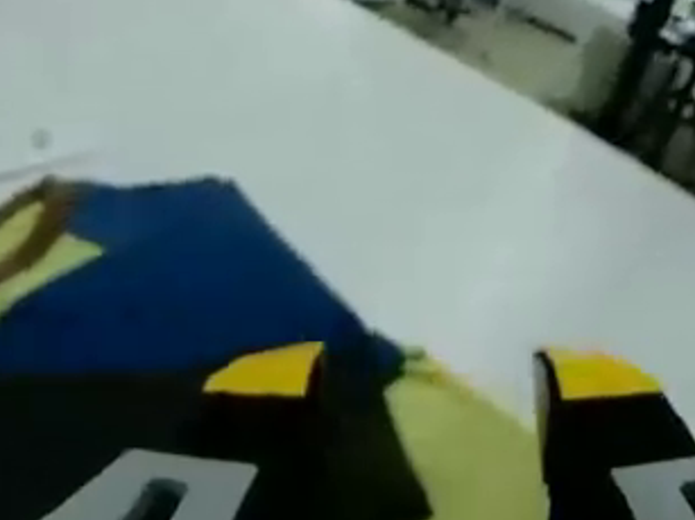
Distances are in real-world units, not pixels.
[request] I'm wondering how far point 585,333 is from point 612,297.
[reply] 1.8 inches.
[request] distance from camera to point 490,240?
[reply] 11.6 inches.
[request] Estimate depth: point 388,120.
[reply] 15.4 inches.
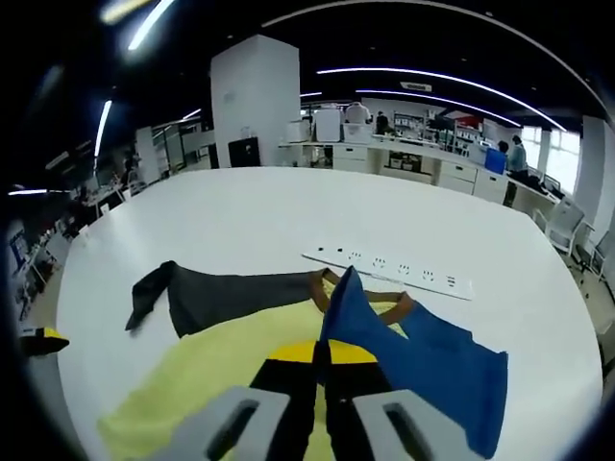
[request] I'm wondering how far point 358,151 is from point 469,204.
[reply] 62.2 inches.
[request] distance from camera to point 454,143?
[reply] 148.6 inches.
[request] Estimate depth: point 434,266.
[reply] 12.1 inches.
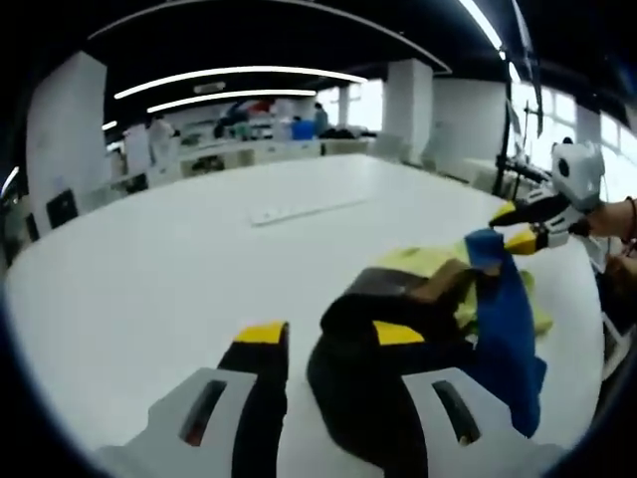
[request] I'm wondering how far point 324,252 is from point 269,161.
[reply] 82.2 inches.
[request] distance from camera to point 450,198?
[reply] 19.7 inches.
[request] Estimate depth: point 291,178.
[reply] 24.6 inches.
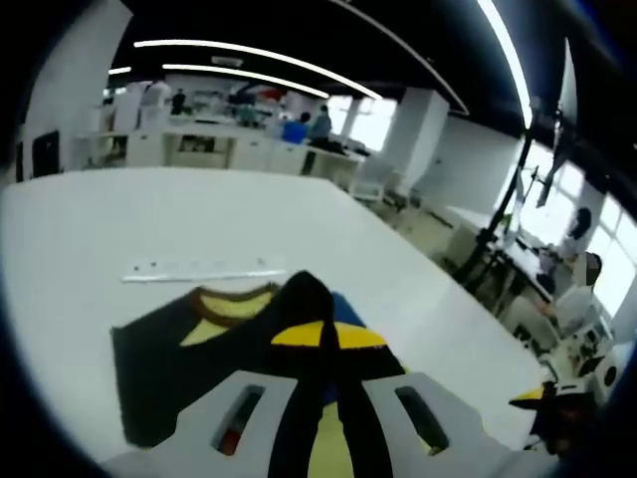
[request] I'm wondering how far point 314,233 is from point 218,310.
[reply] 12.6 inches.
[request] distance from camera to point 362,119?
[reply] 192.9 inches.
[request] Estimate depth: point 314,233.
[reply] 20.4 inches.
